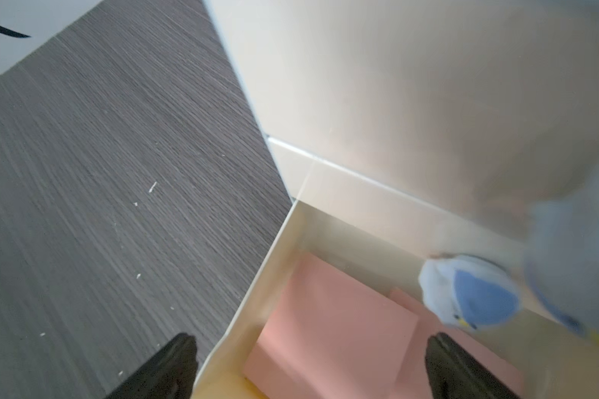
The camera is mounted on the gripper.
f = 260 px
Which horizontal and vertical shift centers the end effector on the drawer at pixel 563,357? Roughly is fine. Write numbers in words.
right one hundred thirty-nine millimetres, down fifty-one millimetres
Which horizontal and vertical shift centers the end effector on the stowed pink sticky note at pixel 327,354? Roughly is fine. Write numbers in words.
right six millimetres, down fifty millimetres
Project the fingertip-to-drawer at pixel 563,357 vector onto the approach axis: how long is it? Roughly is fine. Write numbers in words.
thirty millimetres
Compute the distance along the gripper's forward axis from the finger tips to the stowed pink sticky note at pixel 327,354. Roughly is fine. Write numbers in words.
thirty millimetres
